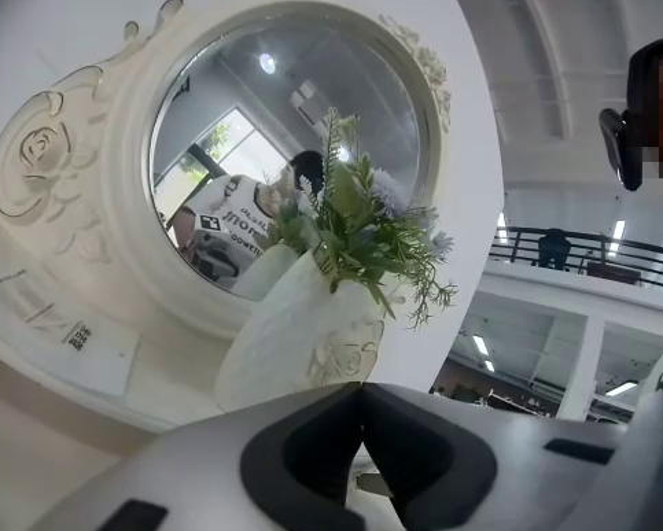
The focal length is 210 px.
**Question:** Along the viewing direction, how far away is the point at (x=545, y=206) (meters)? Leave out the unit.
**Answer:** 3.038

**Question:** Which sits in front relative to the camera, the point at (x=453, y=273) or the point at (x=286, y=316)?
**Answer:** point at (x=286, y=316)

**Question:** Give me the depth of the point at (x=400, y=107). (Unit: meters) Leave out the unit.
**Answer:** 0.390

**Question:** Give me the depth of the point at (x=367, y=240). (Unit: meters) Leave out the unit.
**Answer:** 0.209

